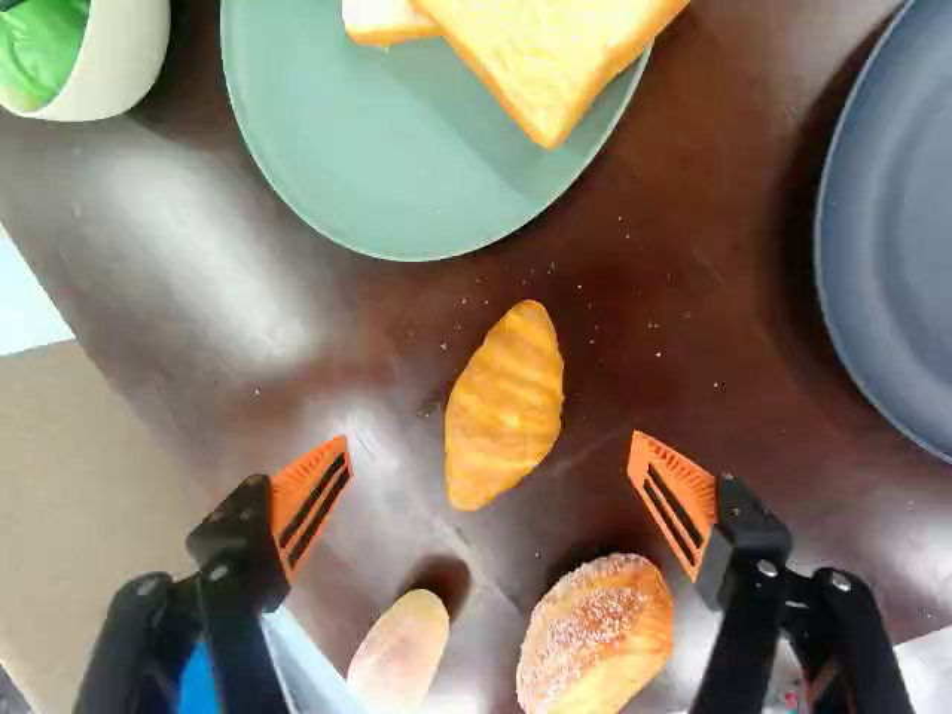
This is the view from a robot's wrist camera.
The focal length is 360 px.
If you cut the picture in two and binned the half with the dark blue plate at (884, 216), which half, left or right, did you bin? Right
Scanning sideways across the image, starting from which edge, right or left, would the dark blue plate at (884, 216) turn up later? Left
